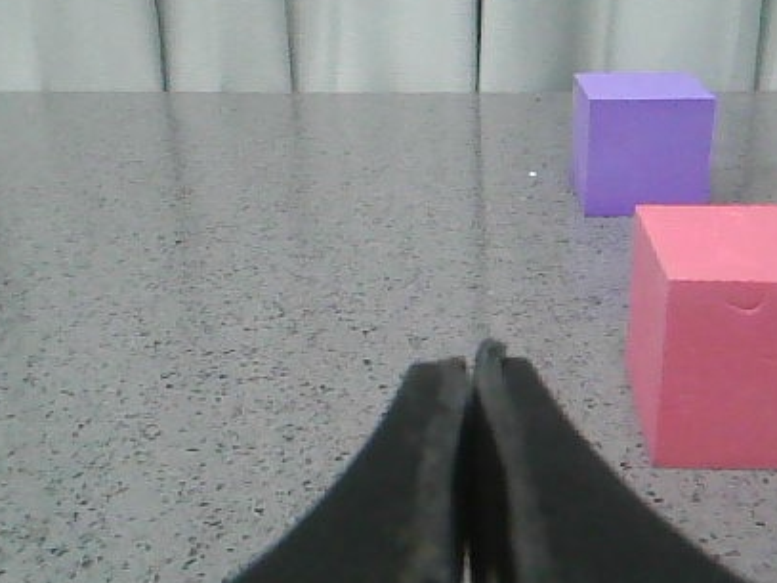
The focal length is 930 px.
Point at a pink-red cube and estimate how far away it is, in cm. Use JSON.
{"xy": [756, 299], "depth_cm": 25.0}
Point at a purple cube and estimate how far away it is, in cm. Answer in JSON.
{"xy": [642, 123], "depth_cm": 44.8}
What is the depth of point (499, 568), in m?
0.087
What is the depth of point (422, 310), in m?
0.365
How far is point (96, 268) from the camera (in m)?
0.407
